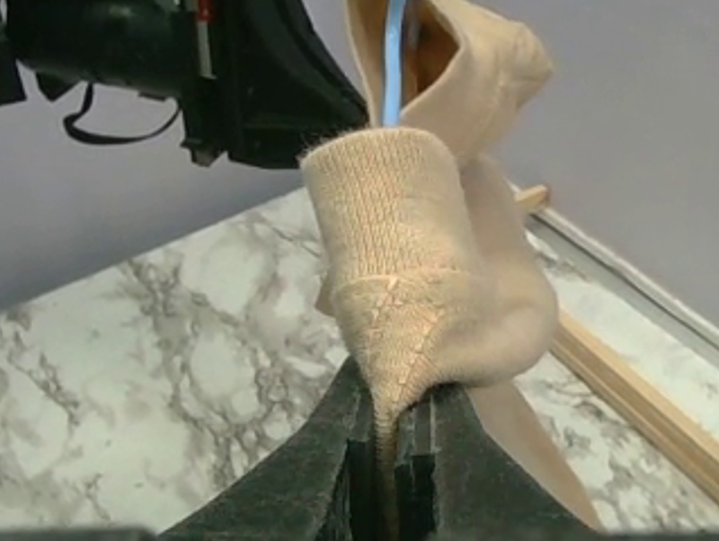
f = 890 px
<question>Let me know the depth of point [641, 185]. Measure in centimetres. Answer in JSON.</question>
<answer>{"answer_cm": 82.2}</answer>
<question>What's the distance to point [600, 100] from the camera position in centimetres? Answer in JSON.</question>
<answer>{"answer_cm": 82.5}</answer>
<question>I need the depth offset of point [519, 285] relative to point [359, 499], please. Measure in centimetres. Answer in JSON.</question>
<answer>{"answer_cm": 6.9}</answer>
<question>In three-dimensional space, how far apart are point [519, 285] and point [199, 194] in centimetres? Answer in JSON.</question>
<answer>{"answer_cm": 86.8}</answer>
<question>What's the front-to-back distance from point [528, 3] to point [199, 194], relative to the camera in centimetres? Answer in JSON.</question>
<answer>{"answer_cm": 13.8}</answer>
<question>Tell me how far it is between point [641, 185] and point [528, 3]. Measure in centimetres. Answer in JSON.</question>
<answer>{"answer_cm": 21.2}</answer>
<question>From point [600, 100], how far is point [179, 7] in centimetres? Answer in JSON.</question>
<answer>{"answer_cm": 50.9}</answer>
